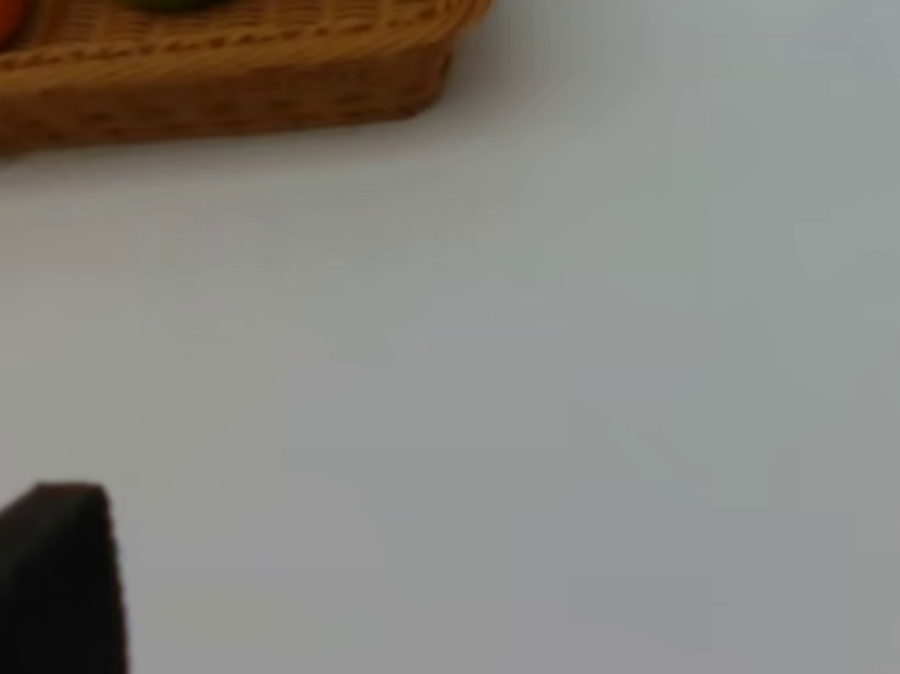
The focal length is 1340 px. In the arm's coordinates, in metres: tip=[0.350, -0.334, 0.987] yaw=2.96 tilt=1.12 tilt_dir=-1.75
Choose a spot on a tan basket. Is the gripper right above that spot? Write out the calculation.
Tan basket: at (292, 52)
Spot straight below the gripper: below the picture
Offset right in the picture ≈ -0.107 m
Offset up in the picture ≈ 0.310 m
Picture right, in the arm's axes = (cos(yaw), sin(yaw)) = (cos(2.96), sin(2.96)) = (-0.984, 0.181)
Picture up, in the arm's axes = (-sin(yaw), cos(yaw)) = (-0.181, -0.984)
Move = offset right × picture right + offset up × picture up = -0.107 × (-0.984, 0.181) + 0.310 × (-0.181, -0.984) = (0.049, -0.324) m
Goal = tip + move = (0.350, -0.334) + (0.049, -0.324) = (0.399, -0.658) m
Distance to move = √(0.049² + (-0.324)²) = 0.328 m
Lined up (within 0.02 m)? 0.328 ≥ 0.02, so no
